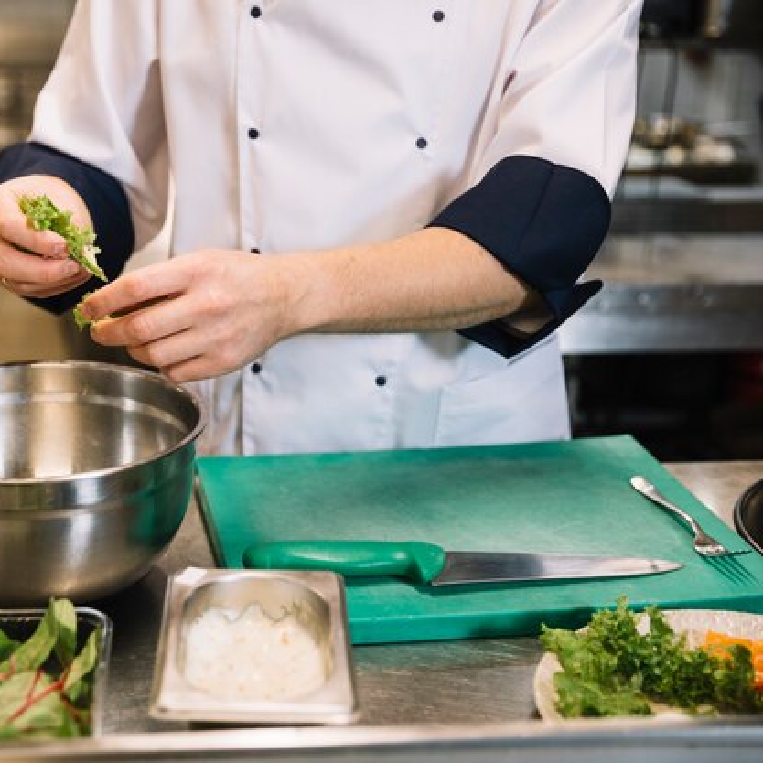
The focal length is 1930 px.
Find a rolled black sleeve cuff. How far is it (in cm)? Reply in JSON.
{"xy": [535, 236], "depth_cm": 140.3}
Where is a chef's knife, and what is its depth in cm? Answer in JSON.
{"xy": [440, 562], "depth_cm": 129.1}
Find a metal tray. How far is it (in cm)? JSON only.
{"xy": [277, 608], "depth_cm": 118.3}
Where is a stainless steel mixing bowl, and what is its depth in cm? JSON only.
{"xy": [32, 478], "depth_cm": 120.4}
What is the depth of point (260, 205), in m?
1.562
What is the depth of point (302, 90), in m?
1.530
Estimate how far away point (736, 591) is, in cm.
128.6
